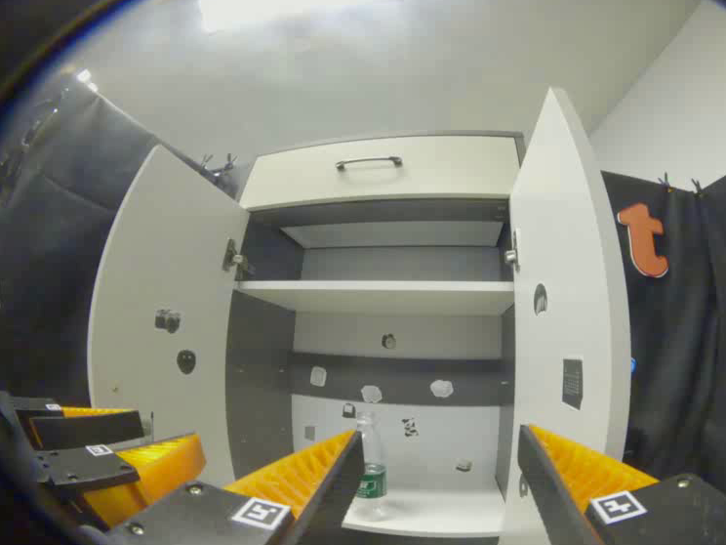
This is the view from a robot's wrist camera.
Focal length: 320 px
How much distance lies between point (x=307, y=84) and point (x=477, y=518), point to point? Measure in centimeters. 224.2 cm
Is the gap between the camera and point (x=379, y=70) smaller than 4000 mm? Yes
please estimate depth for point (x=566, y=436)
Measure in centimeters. 16.9 cm
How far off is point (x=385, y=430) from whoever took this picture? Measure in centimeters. 65.8 cm
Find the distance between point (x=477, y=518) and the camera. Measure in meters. 0.383 m
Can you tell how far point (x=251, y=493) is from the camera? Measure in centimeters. 8.1 cm
